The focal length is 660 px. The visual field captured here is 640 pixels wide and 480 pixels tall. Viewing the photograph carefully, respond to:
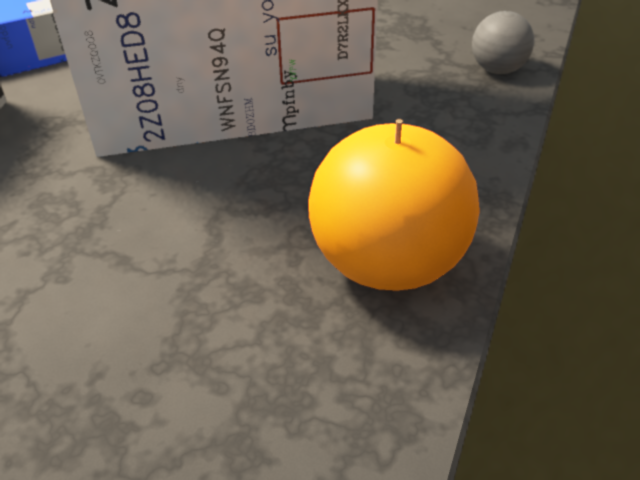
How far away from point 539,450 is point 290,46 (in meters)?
0.867

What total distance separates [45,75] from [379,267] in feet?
1.023

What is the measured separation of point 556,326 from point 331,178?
1.044 metres

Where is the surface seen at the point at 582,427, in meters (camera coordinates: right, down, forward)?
(0.418, 0.299, 1.054)

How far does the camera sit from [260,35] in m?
0.356

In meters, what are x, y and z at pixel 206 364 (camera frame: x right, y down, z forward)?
(-0.047, 0.052, 0.274)

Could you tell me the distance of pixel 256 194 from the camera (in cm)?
35.6

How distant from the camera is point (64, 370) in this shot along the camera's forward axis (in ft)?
0.895

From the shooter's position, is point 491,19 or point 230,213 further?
point 491,19

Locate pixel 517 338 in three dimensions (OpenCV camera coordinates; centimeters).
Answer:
(35.5, 17.7, 118.8)

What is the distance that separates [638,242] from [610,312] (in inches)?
8.78

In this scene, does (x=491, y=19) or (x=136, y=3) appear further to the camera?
(x=491, y=19)

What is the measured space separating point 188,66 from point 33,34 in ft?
0.524

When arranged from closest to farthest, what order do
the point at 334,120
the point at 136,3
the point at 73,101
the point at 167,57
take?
the point at 136,3
the point at 167,57
the point at 334,120
the point at 73,101

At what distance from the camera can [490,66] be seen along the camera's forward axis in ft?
1.419

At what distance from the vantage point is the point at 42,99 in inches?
17.07

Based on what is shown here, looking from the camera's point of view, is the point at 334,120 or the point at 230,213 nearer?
the point at 230,213

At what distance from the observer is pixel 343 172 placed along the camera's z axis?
267mm

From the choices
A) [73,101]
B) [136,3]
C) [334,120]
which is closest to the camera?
[136,3]

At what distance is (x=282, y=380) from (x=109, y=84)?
193mm

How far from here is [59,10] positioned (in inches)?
12.79

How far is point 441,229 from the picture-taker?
0.261 m

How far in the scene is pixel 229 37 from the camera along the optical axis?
353 mm
